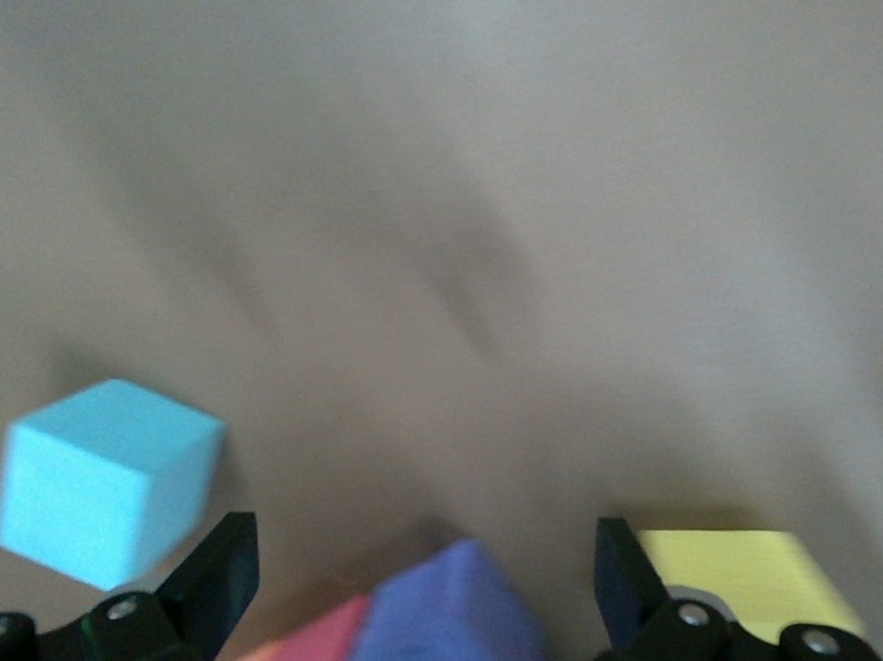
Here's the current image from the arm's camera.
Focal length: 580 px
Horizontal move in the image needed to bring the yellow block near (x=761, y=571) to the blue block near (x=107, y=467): left.
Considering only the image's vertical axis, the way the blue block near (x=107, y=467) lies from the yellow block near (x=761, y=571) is up.
